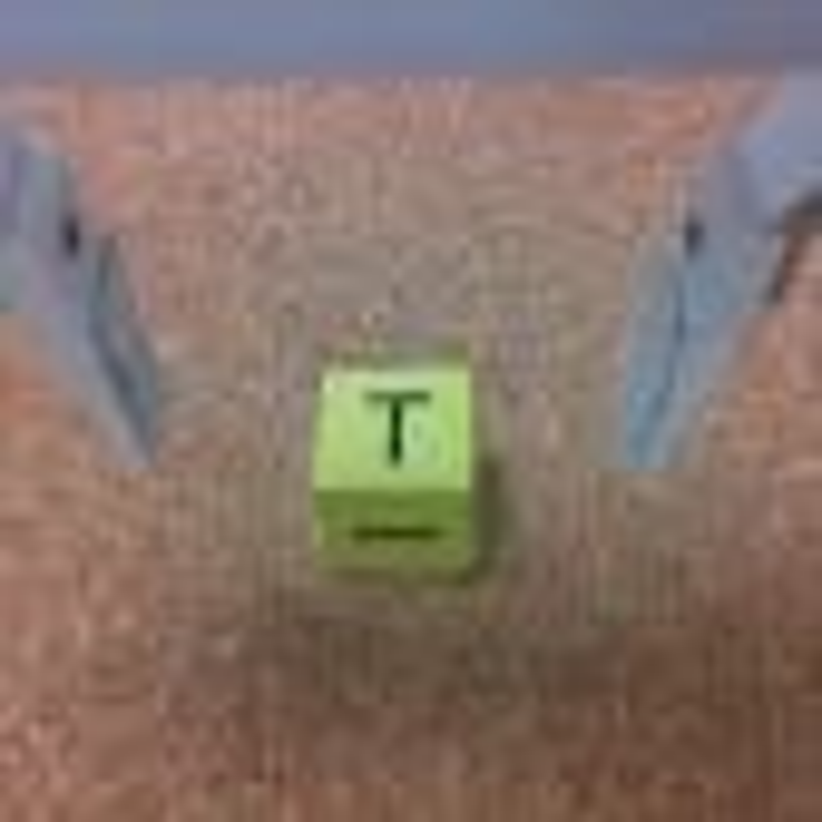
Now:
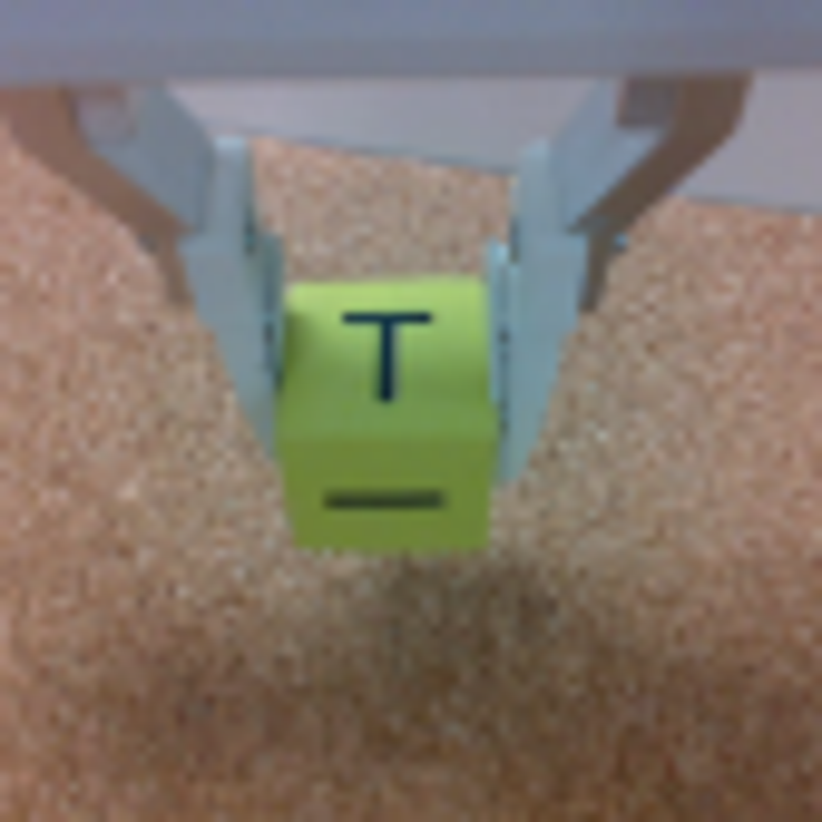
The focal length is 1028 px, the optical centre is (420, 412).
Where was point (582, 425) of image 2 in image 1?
[538, 251]
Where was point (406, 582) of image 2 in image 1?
hidden
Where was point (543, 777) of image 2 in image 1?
[538, 514]
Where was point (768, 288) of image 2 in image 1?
[685, 119]
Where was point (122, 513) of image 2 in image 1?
[163, 366]
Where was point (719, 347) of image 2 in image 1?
[648, 173]
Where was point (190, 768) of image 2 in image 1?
[259, 542]
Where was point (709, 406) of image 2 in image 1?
[644, 222]
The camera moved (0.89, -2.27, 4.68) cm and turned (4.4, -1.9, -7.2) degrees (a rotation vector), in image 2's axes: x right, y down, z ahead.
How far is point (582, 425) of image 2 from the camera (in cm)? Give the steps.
Same point in image 1: (538, 251)
Lens distortion: small
Corrected for the turn = (538, 251) rotated by (-4.4, 1.9, 7.2) degrees = (586, 348)
Parallax in y = 348 − 425 = -77 px
Pixels from centre = 348 − 412 = -64 px
Depth = (focal length × move down − pixels from centre × move ahead) ÷ parallax = (1028 × (-2.27) − (-64) × 4.68) ÷ (-77) = (-2333.56 − (-299.52)) ÷ (-77) = -2034.04 ÷ (-77) = 26.4 cm
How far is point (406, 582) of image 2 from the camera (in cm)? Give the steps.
Same point in image 1: hidden, so can't triangulate
Depth ≈ 23.0 cm
